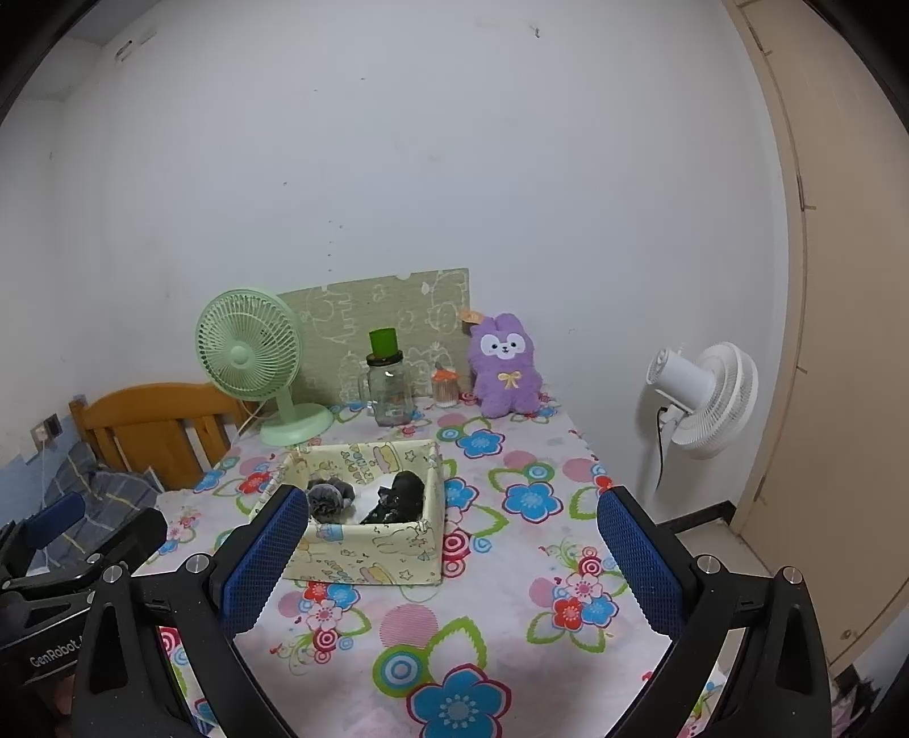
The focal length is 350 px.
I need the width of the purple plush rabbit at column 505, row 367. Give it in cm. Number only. 12.6
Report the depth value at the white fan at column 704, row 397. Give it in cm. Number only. 63.6
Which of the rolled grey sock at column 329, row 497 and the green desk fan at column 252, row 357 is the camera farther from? green desk fan
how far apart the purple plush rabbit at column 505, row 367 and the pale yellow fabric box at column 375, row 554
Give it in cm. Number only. 45.3
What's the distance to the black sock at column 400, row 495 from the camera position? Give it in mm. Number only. 357
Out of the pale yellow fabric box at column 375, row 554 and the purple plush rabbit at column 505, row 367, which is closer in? pale yellow fabric box
